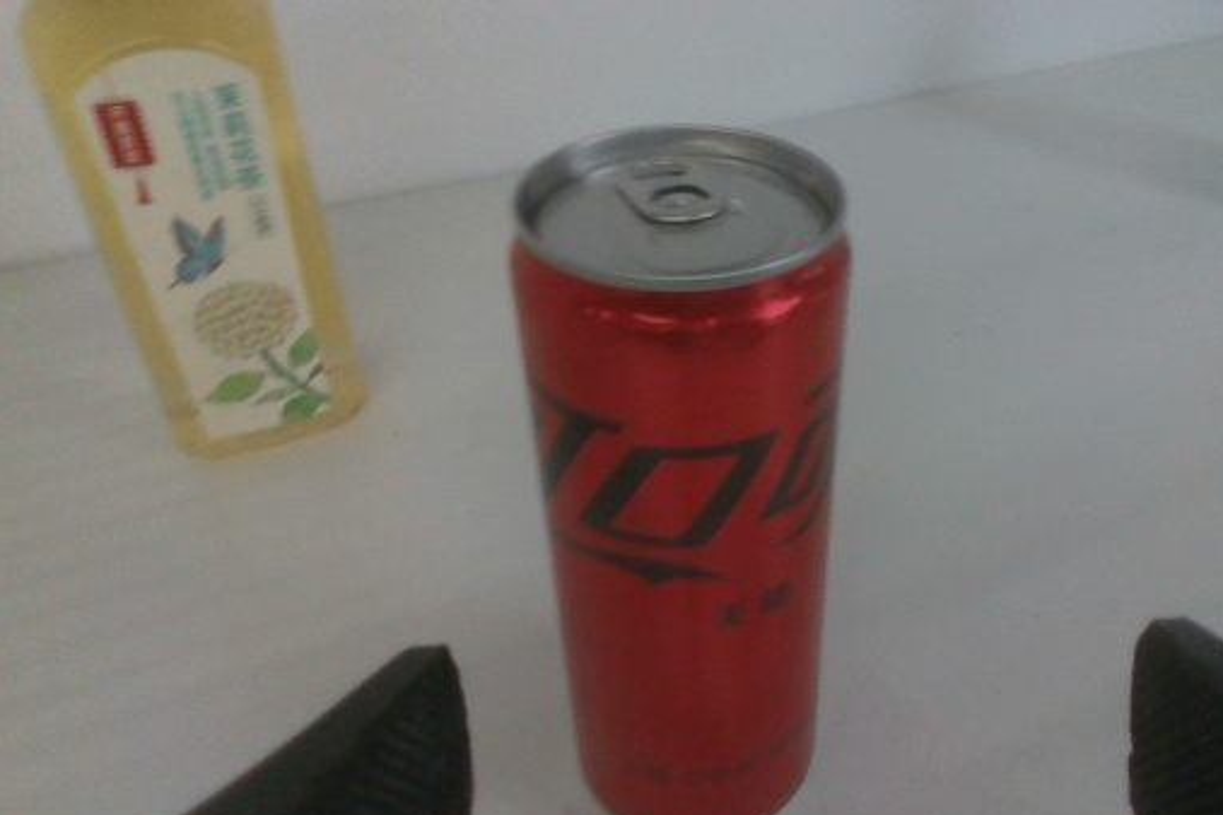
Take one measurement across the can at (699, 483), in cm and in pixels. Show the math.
Real size ≈ 5.4 cm
Edge pixels: (541, 483), (831, 483)
Size in the image = 831 − 541 = 290 px
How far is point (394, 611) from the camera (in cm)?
30.6
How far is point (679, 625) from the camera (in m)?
0.202
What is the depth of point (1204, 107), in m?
0.635
